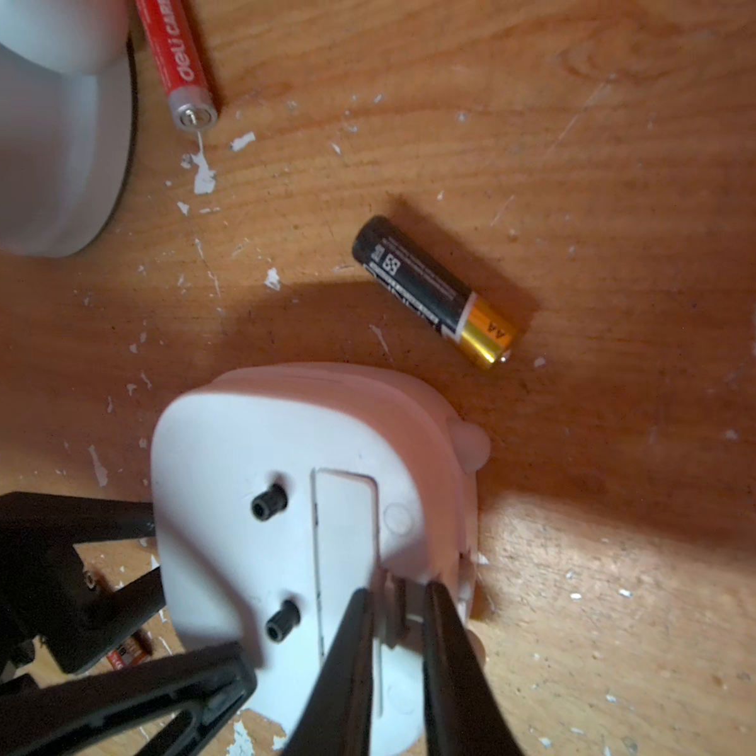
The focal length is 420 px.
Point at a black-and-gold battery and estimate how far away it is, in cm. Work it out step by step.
Location: (421, 281)
Opposite edges: (359, 231), (507, 354)
Span in the image = sqrt((507 - 359)^2 + (354 - 231)^2) = 192 px
True span ≈ 4.9 cm
Depth = focal length * true span / span in the image = 420 * 4.9 / 192 = 10.7 cm
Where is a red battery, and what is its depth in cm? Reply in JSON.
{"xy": [169, 33], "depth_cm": 13.1}
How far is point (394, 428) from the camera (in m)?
0.093
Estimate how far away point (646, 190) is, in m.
0.097
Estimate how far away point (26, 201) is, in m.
0.148
